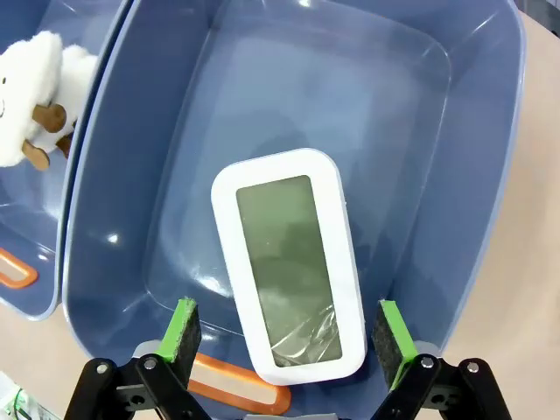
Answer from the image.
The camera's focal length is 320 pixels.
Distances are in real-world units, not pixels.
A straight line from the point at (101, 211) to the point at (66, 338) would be 8 inches long.
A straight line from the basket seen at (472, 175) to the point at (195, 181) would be 7 inches long.
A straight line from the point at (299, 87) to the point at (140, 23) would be 4 inches long.
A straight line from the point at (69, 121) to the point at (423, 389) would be 10 inches long.
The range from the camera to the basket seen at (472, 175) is 6 inches.
